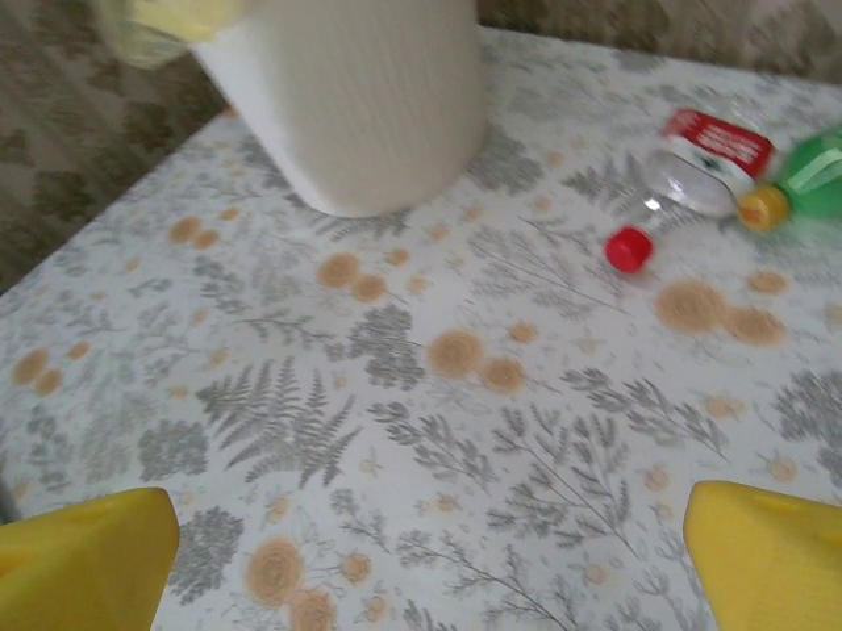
Is the bottle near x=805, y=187 located left of the jaws in this frame? -> nope
As seen in the picture, which way should the gripper move horizontally to close the gap between itself and the red label? -> right
Would the fingertips go beyond being level with the bottle if the gripper moved 66 centimeters the way it points? -> yep
robot gripper, avoid the red label: which vertical image direction? -> down
